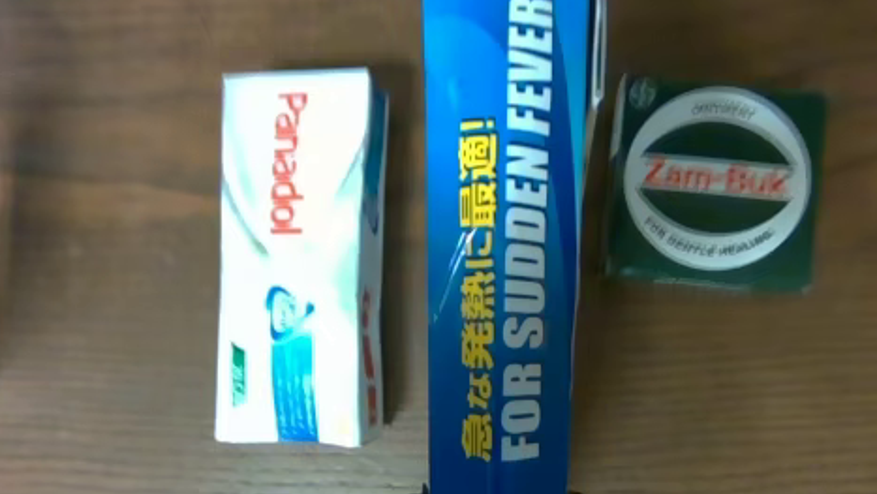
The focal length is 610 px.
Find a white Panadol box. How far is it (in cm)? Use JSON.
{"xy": [305, 117], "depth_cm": 19.5}
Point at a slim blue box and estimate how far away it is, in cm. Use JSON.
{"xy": [513, 36], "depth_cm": 7.6}
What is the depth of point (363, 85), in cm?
19.5
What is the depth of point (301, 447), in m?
0.221
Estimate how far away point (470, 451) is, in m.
0.078
